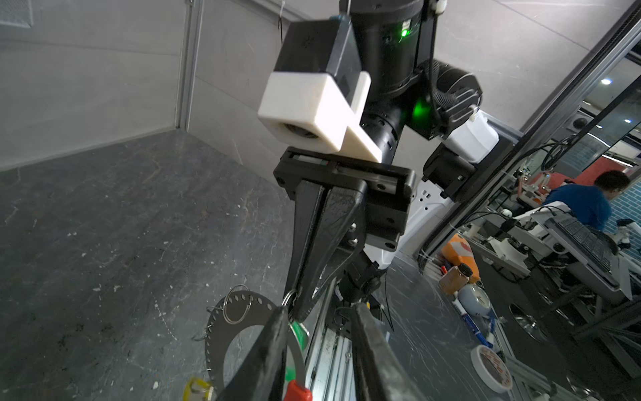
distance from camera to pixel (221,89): 79.3 cm
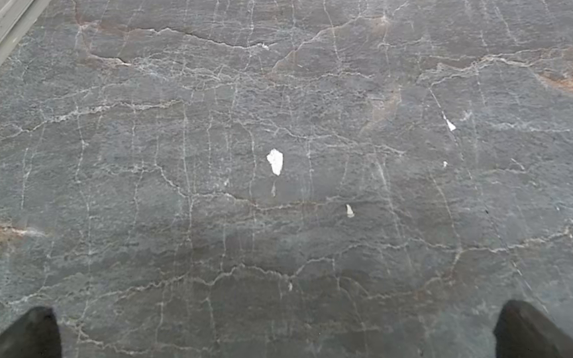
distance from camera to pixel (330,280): 15.8 cm
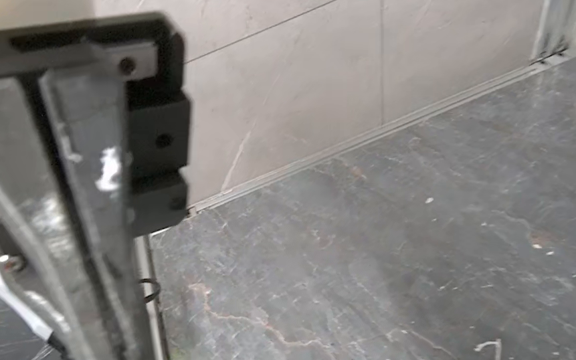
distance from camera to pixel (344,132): 82.4 cm
